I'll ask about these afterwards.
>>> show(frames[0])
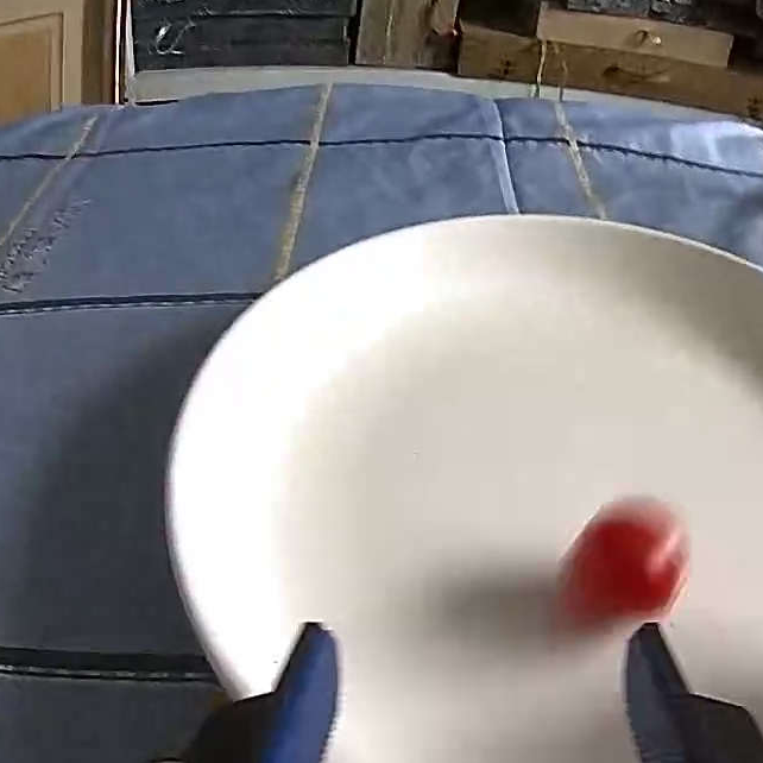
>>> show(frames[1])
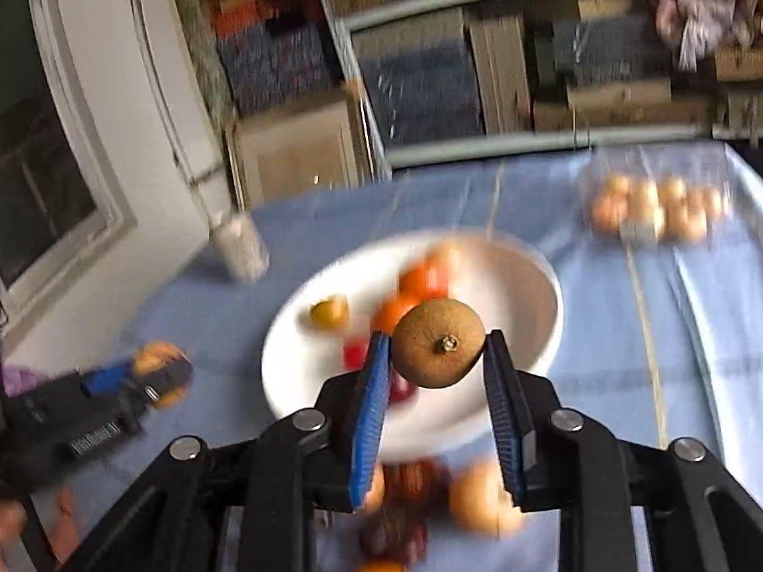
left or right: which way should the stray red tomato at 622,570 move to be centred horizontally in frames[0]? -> left
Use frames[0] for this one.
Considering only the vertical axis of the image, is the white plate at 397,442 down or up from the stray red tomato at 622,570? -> up
